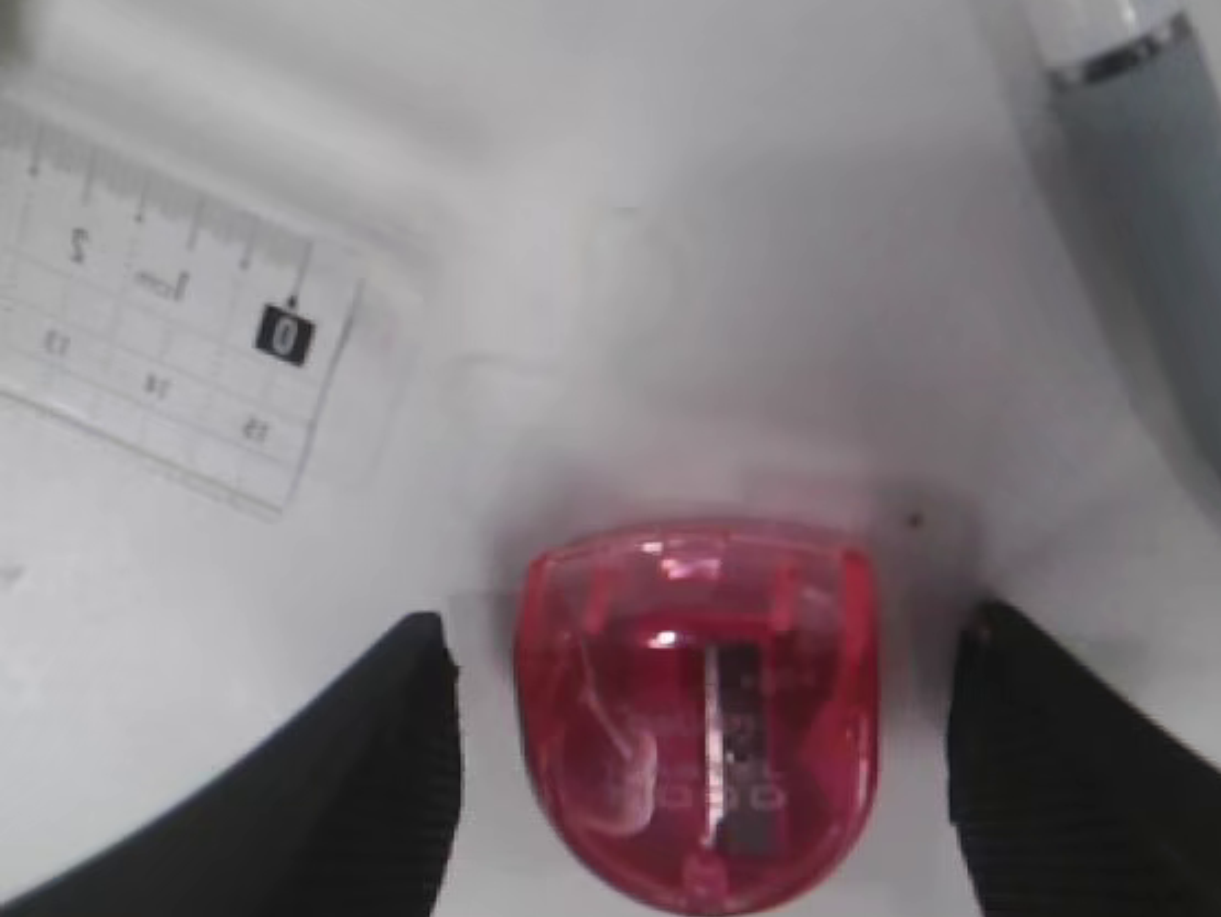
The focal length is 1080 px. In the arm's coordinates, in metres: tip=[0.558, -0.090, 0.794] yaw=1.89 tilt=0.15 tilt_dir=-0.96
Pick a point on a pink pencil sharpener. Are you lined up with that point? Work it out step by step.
Pink pencil sharpener: at (699, 715)
Going straight down, the gripper lands at: (699, 640)
Error right in the image: about 0.002 m
Error up in the image: about 0.002 m
Image right, in the arm's axes = (cos(yaw), sin(yaw)) = (cos(1.89), sin(1.89)) = (-0.314, 0.949)
Image up, in the arm's axes = (-sin(yaw), cos(yaw)) = (-0.949, -0.314)
Move = error right * image right + error up * image up = 0.002 * (-0.314, 0.949) + 0.002 * (-0.949, -0.314) = (-0.003, 0.001) m
Goal = tip + move = (0.558, -0.090) + (-0.003, 0.001) = (0.555, -0.089) m
Length of the move = sqrt((-0.003)^2 + 0.001^2) = 0.003 m
Lined up (within 0.02 m)? 0.003 < 0.02, so yes
